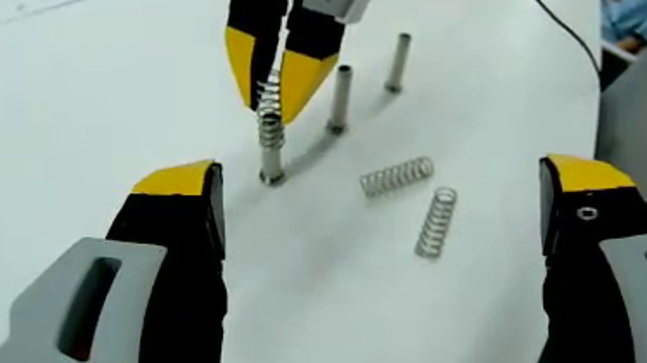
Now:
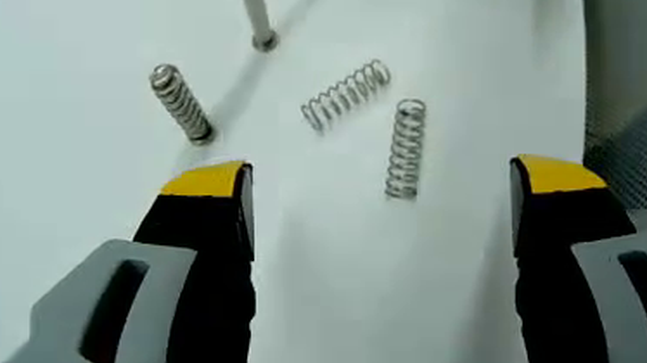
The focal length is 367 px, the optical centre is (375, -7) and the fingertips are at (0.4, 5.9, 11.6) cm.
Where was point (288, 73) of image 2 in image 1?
[351, 153]
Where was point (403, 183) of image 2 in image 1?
[430, 249]
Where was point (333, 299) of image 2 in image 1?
[357, 327]
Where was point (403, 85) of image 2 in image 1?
[443, 179]
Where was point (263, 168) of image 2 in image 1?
[319, 218]
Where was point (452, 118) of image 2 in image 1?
[476, 209]
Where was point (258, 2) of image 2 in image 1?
[344, 96]
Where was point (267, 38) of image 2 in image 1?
[339, 125]
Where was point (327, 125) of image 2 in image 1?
[377, 197]
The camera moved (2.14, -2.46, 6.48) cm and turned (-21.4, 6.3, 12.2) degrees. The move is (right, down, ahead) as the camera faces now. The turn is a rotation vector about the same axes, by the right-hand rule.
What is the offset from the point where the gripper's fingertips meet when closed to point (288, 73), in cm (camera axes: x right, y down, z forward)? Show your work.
Match in image 1: (351, 153)
Lens distortion: too large to triangulate
Estimated depth: about 21.6 cm
Right of the camera: about -5.4 cm
Down from the camera: about 4.9 cm
From the fingertips = (right, down, depth) - fingertips = (-5.4, 4.9, 21.6) - (0.4, 5.9, 11.6) = (-5.8, -1.0, 10.0) cm
Between the fingers? no
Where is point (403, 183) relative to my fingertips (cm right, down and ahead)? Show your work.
Match in image 1: (430, 249)
Lens distortion: too large to triangulate
Estimated depth: about 16.6 cm
Right of the camera: about 1.4 cm
Down from the camera: about 9.5 cm
From the fingertips = (right, down, depth) - fingertips = (1.4, 9.5, 16.6) - (0.4, 5.9, 11.6) = (1.0, 3.6, 5.0) cm
Between the fingers? no
